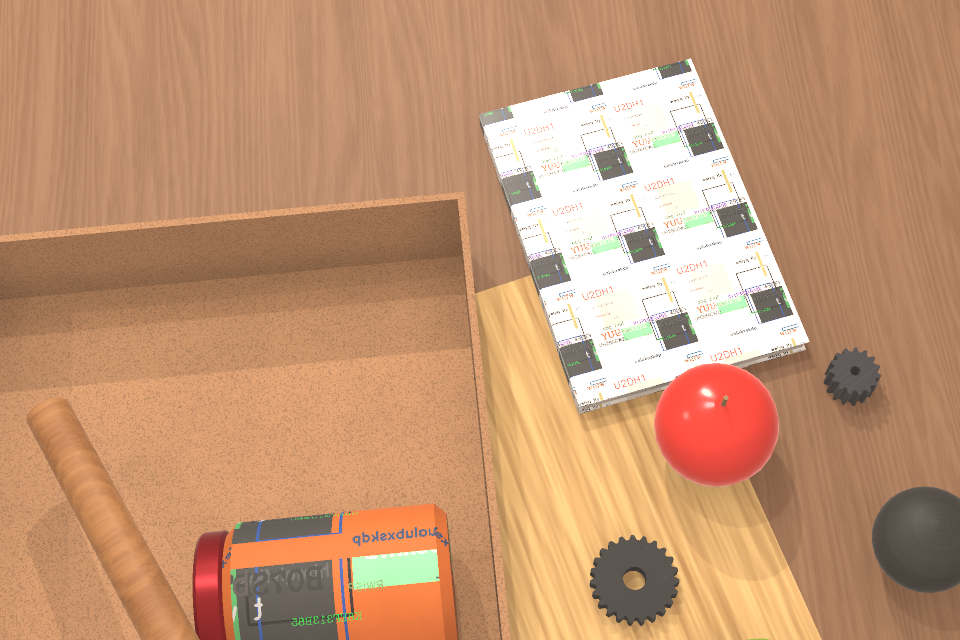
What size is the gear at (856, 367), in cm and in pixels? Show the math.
True size: about 3.2 cm
Edges: (841, 399), (865, 350)
Size in pixels = sqrt((865 - 841)^2 + (399 - 350)^2) = 55 px
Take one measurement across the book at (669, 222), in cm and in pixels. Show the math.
True size: about 14.1 cm
Edges: (530, 270), (747, 196)
Size in pixels = sqrt((747 - 530)^2 + (270 - 196)^2) = 229 px
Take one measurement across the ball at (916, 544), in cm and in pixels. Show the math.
True size: about 5.5 cm
Edges: (916, 487), (916, 591)
Size in pixels = 591 - 487 = 104 px
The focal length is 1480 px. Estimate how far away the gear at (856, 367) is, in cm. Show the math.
Distance from the camera = focal length * true size / size in pixels = 1480 * 3.2 / 55 = 86.1 cm
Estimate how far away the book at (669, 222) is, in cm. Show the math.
Distance from the camera = focal length * true size / size in pixels = 1480 * 14.1 / 229 = 91.1 cm
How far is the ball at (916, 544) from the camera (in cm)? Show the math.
Distance from the camera = focal length * true size / size in pixels = 1480 * 5.5 / 104 = 78.3 cm
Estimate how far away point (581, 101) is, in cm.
93.4
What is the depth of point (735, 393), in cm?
79.9
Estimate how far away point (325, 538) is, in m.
0.750
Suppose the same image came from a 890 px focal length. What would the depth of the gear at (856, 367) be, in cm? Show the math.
Distance from the camera = focal length * true size / size in pixels = 890 * 3.2 / 55 = 51.8 cm
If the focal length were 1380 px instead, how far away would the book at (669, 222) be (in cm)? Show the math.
Distance from the camera = focal length * true size / size in pixels = 1380 * 14.1 / 229 = 85.0 cm
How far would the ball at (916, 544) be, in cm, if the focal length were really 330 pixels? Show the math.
Distance from the camera = focal length * true size / size in pixels = 330 * 5.5 / 104 = 17.5 cm
